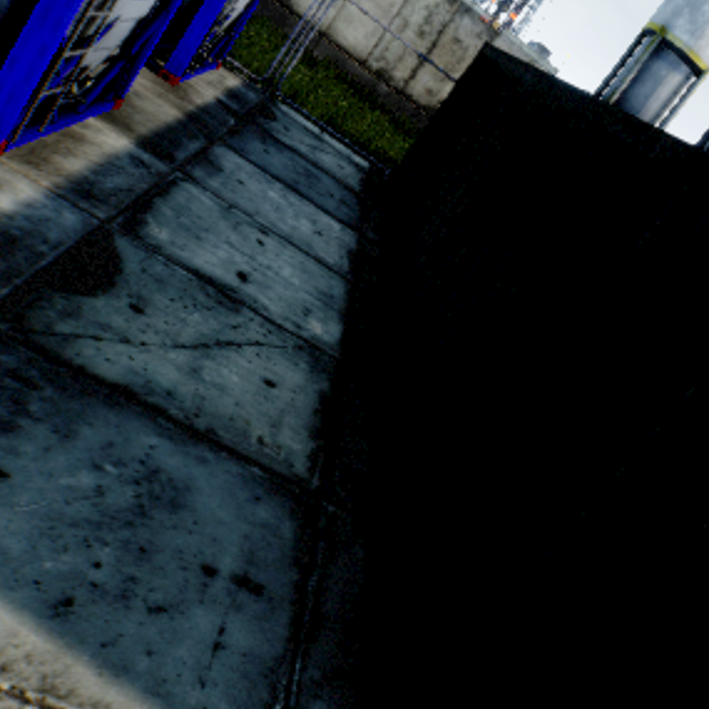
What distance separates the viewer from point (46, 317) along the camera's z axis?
5105 millimetres

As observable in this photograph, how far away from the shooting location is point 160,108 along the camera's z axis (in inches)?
388

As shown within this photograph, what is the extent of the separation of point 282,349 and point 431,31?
56.8ft

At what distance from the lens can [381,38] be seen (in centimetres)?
2140

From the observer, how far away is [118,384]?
4.95 m

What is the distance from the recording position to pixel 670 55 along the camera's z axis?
37218 mm

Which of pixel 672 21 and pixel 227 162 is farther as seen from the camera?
pixel 672 21

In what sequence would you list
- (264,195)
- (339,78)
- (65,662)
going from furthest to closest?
(339,78) > (264,195) > (65,662)

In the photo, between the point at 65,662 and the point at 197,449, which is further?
the point at 197,449

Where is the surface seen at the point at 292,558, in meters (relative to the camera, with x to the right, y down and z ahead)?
(-0.29, 1.09, 4.52)

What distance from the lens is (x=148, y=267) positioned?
250 inches

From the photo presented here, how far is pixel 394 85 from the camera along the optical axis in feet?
71.8

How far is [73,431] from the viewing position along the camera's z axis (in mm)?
4417

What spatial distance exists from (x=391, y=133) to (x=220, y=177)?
960 cm

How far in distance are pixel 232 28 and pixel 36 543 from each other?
419 inches

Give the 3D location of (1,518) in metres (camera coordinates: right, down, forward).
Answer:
(-1.41, 0.67, 3.73)

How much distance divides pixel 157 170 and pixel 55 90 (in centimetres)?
158

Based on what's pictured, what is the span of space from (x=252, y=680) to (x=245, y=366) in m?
2.63

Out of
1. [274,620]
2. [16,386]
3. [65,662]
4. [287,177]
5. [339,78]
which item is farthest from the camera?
[339,78]

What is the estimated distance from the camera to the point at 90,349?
5.09 metres

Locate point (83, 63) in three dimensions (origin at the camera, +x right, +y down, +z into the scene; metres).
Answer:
(-2.20, -2.49, 7.24)

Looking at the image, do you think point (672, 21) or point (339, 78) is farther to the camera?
point (672, 21)

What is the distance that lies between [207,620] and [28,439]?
1234 mm
